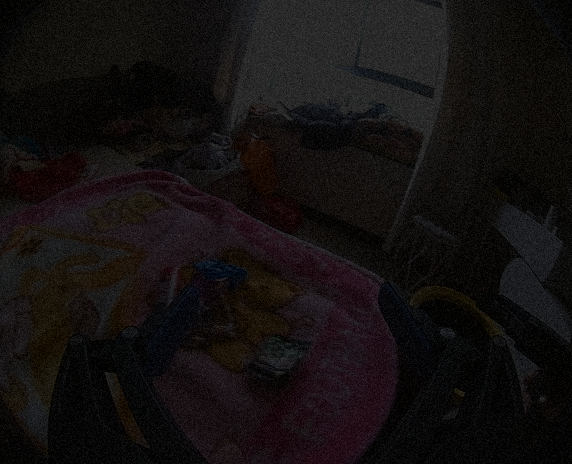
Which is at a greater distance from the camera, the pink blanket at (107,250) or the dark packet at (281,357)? The pink blanket
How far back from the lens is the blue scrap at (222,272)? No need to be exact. Approximately 287 mm
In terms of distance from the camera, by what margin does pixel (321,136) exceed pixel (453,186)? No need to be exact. Approximately 365 mm
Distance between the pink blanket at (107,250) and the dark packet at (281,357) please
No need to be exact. Approximately 339 mm
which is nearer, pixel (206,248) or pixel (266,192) Pixel (206,248)
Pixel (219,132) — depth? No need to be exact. Approximately 1674 mm
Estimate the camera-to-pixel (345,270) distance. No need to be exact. Approximately 397 mm
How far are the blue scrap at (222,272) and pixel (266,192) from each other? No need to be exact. Approximately 1365 mm
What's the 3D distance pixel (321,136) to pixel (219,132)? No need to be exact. Approximately 862 mm
